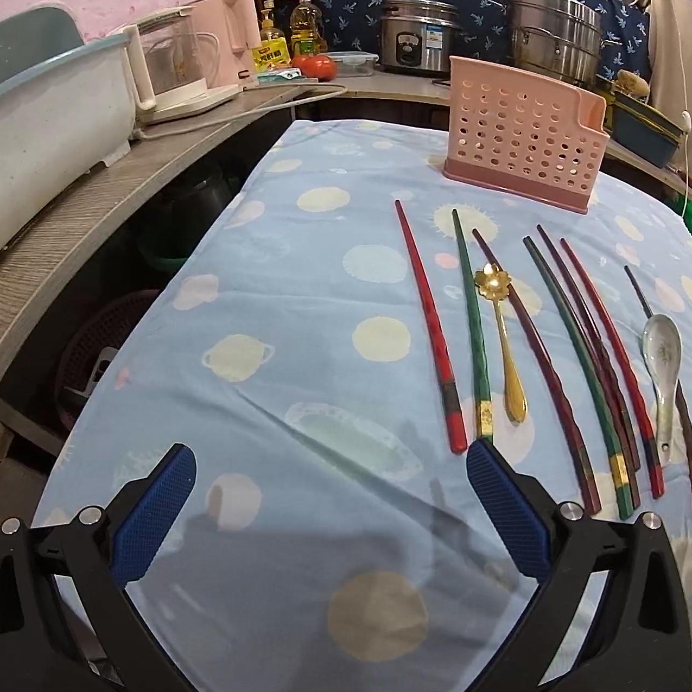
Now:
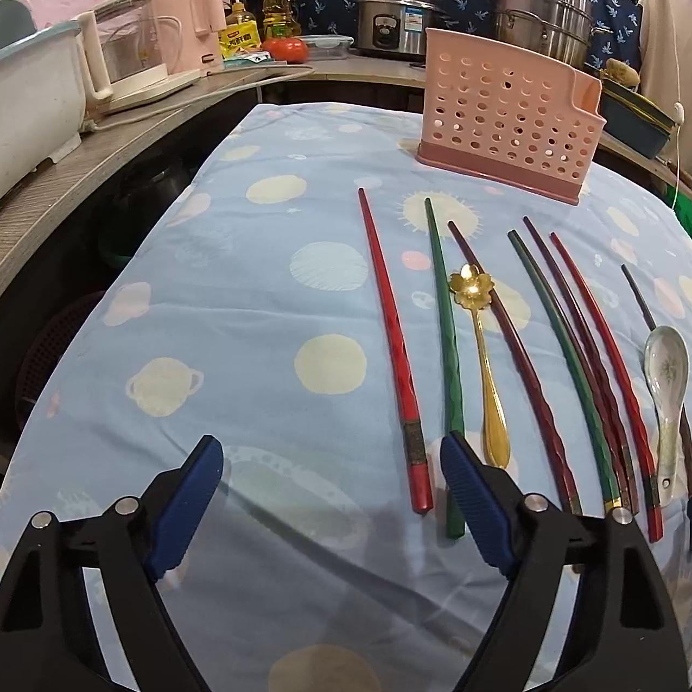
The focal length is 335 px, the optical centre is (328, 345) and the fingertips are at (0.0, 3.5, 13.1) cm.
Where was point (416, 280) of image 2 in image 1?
[447, 276]
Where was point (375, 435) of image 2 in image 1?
[419, 392]
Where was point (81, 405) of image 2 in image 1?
[154, 376]
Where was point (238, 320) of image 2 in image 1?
[302, 305]
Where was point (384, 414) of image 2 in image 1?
[426, 377]
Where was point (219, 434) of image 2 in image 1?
[291, 393]
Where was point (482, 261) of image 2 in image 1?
[501, 261]
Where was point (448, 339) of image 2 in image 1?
[474, 321]
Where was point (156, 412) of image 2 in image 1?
[232, 378]
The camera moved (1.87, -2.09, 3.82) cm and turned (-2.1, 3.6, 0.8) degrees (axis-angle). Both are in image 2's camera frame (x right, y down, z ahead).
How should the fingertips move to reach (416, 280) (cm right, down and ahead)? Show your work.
Match in image 1: (447, 276)
Lens distortion: too large to triangulate
Depth by eye ~ 19.7 cm
Right of the camera ~ 5.4 cm
Down from the camera ~ -4.0 cm
Offset = (right, down, depth) - fingertips = (5.4, -4.0, 19.7) - (0.0, 3.5, 13.1) = (5.4, -7.5, 6.6) cm
Between the fingers? no
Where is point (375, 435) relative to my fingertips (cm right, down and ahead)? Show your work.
Match in image 1: (419, 392)
Lens distortion: small
Corrected for the turn = (419, 392) rotated by (2.1, -3.6, -0.8) degrees = (397, 378)
Shift in y = 378 - 435 = -57 px
Pixels from centre = 378 - 345 = 33 px
Depth = (focal length * move down - pixels from centre * move ahead) / shift = (335 * (-2.09) - 33 * 3.82) / (-57) = (-700.15 - 126.06) / (-57) = -826.21 / (-57) = 14.5 cm
Right of the camera ~ 2.1 cm
Down from the camera ~ 4.1 cm
Offset = (right, down, depth) - fingertips = (2.1, 4.1, 14.5) - (0.0, 3.5, 13.1) = (2.1, 0.6, 1.4) cm
Between the fingers? maybe
